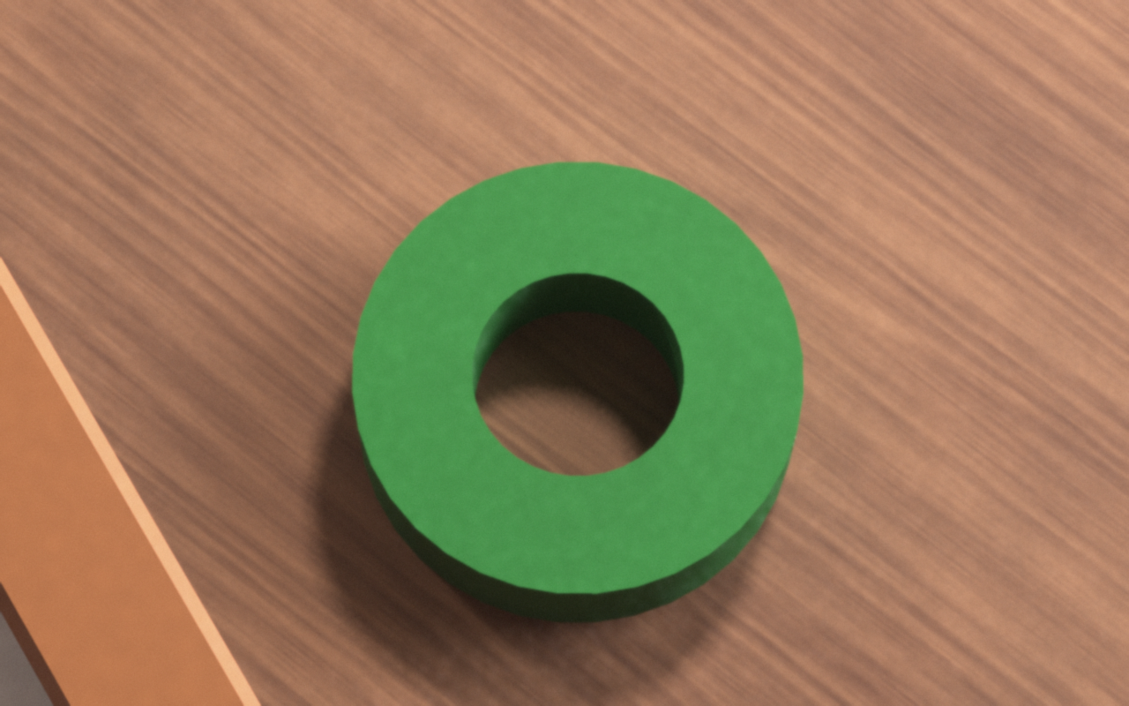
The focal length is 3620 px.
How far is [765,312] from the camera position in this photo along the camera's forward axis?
0.549 meters

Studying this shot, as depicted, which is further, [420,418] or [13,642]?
[420,418]

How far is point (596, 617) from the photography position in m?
0.550

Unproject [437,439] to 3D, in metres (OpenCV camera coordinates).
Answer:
(-0.019, 0.013, 0.542)

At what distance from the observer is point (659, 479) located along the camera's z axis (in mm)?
541

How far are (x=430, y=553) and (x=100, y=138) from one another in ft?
0.292

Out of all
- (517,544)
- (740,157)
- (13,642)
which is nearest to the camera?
(13,642)

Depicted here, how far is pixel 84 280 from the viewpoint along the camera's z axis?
22.41 inches

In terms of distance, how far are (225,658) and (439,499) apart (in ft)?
0.968

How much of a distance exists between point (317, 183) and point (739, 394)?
0.260ft

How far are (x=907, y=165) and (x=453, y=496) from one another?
0.095m

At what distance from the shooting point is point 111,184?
22.60 inches

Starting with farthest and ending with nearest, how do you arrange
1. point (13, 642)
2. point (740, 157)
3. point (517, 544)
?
point (740, 157), point (517, 544), point (13, 642)

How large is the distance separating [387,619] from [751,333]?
71mm

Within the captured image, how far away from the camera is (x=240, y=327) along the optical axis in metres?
0.567

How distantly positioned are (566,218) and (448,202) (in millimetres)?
18

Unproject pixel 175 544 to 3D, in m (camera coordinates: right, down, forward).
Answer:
(-0.060, 0.029, 0.557)

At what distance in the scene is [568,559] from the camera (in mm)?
537

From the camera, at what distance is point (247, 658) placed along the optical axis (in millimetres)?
551

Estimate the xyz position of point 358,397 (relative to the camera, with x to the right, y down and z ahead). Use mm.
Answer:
(-31, 7, 544)

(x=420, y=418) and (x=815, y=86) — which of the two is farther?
(x=815, y=86)

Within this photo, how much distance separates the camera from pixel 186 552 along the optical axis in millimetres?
556
